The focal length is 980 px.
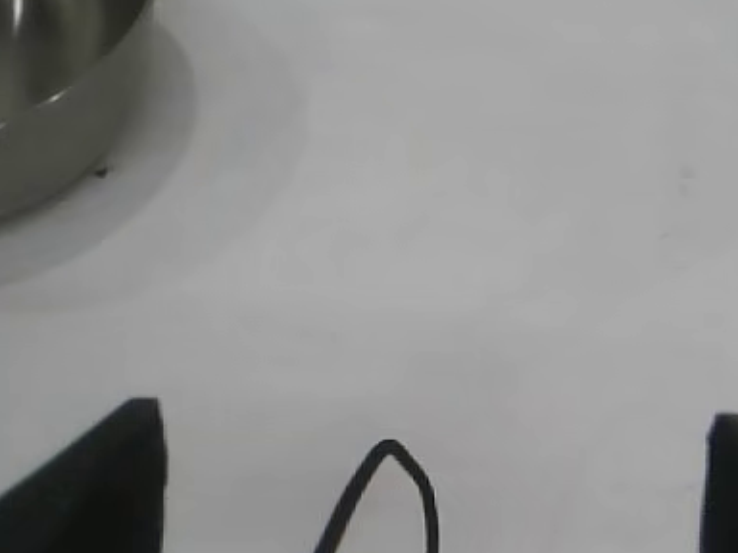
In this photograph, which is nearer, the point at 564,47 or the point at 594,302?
the point at 594,302

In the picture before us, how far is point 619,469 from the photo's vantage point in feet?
1.204

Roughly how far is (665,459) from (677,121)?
188mm

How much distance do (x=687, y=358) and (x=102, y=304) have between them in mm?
242

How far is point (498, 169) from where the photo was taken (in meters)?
0.463

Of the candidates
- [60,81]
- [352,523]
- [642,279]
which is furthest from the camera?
[60,81]

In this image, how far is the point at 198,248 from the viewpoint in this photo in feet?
1.443

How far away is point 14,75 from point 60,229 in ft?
0.334

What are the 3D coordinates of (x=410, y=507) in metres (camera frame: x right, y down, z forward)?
(0.015, 0.083, 0.362)

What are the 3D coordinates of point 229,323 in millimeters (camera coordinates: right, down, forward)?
(-57, 19, 415)

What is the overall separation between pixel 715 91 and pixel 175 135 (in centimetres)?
27.3

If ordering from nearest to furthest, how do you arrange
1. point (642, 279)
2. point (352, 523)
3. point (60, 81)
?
point (352, 523) < point (642, 279) < point (60, 81)

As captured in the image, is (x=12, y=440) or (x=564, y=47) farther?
(x=564, y=47)

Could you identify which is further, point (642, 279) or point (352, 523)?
point (642, 279)

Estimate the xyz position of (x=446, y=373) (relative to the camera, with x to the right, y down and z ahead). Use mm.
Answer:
(31, 39, 396)

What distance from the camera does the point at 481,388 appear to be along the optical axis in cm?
39.1

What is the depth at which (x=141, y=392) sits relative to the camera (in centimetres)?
39.6

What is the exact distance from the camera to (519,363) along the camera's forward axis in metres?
0.397

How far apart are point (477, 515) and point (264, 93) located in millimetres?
247

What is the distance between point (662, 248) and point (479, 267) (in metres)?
0.083

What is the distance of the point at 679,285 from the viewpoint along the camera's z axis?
41.7cm

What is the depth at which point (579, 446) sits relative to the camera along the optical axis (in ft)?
1.226

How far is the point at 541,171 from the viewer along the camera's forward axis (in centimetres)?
46.1
